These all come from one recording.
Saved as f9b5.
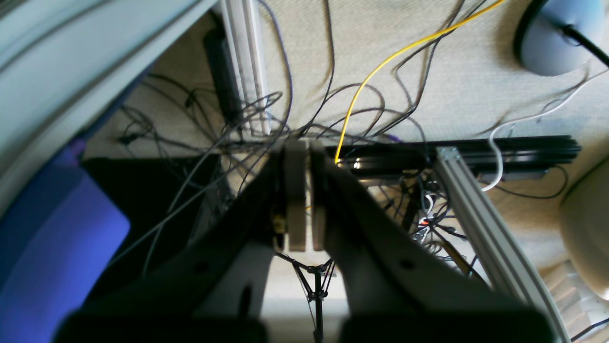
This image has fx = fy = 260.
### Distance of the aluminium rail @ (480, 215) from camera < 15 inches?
no

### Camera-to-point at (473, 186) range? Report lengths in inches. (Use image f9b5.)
26.1

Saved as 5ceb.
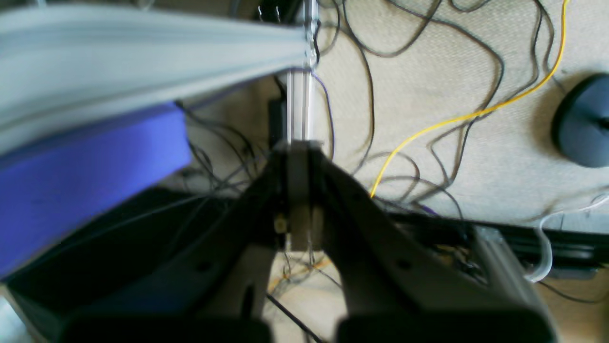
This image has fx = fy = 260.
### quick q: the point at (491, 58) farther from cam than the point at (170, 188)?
no

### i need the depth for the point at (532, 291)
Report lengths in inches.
21.7

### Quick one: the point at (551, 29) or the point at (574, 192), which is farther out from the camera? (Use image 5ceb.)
point at (574, 192)

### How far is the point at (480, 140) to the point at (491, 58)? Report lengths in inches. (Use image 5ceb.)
7.6

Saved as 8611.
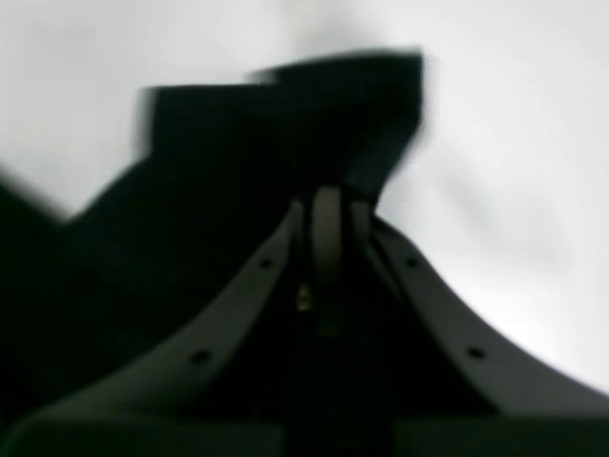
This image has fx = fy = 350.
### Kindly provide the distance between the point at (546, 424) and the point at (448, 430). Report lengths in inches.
0.4

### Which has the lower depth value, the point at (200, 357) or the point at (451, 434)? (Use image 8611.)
point at (451, 434)

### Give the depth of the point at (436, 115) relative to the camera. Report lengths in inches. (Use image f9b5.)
28.4

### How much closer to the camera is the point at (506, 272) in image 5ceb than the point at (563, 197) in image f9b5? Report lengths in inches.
13.7

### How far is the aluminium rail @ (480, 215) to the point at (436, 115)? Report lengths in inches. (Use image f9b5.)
11.3

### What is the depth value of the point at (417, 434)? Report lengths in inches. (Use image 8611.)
1.4

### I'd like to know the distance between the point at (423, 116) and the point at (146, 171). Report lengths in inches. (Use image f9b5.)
32.6

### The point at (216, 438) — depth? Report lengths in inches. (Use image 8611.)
1.6

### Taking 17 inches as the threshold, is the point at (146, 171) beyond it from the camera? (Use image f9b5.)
yes

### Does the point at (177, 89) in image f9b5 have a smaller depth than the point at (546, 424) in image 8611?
no

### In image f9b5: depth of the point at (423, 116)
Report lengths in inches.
28.5

